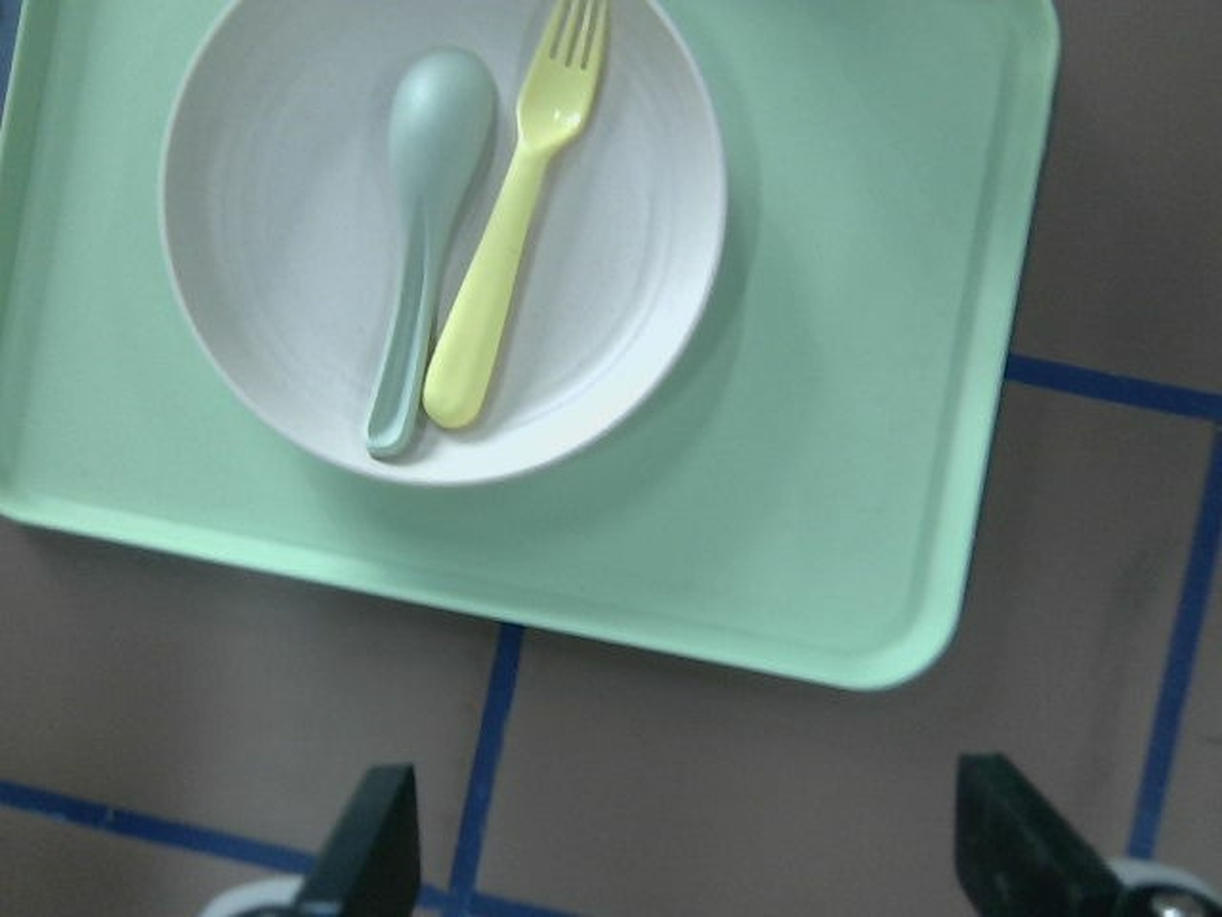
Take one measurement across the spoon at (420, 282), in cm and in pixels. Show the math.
True span ≈ 14.9 cm
Opposite edges: (400, 451), (450, 49)
Apparent span = √((450 − 400)² + (451 − 49)²) = 405 px
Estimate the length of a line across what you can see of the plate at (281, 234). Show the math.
True span ≈ 19.6 cm
Opposite edges: (163, 242), (720, 242)
Apparent span = 720 − 163 = 557 px
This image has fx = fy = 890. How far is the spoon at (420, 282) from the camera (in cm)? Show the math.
Depth = focal length × true span / apparent span = 890 × 14.9 / 405 = 32.7 cm
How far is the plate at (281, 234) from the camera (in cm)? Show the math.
Depth = focal length × true span / apparent span = 890 × 19.6 / 557 = 31.3 cm
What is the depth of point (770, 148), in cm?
32.9
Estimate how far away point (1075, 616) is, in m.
0.33
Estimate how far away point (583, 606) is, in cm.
33.1
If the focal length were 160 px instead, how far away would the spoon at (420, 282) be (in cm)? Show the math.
Depth = focal length × true span / apparent span = 160 × 14.9 / 405 = 5.9 cm
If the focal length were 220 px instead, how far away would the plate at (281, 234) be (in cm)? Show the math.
Depth = focal length × true span / apparent span = 220 × 19.6 / 557 = 7.7 cm
